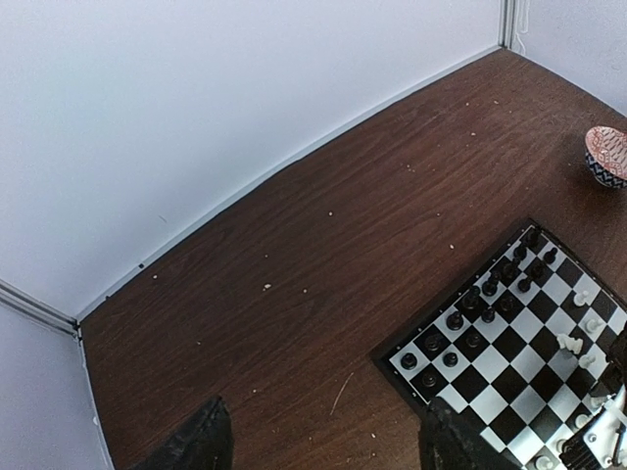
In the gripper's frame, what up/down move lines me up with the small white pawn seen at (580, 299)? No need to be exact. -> Down 10 centimeters
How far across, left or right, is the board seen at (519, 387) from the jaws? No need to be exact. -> Right 21 centimeters
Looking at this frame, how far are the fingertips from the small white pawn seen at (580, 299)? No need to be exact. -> 37 centimeters
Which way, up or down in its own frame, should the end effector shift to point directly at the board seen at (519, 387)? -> Down
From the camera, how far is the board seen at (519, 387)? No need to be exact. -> 29 centimeters
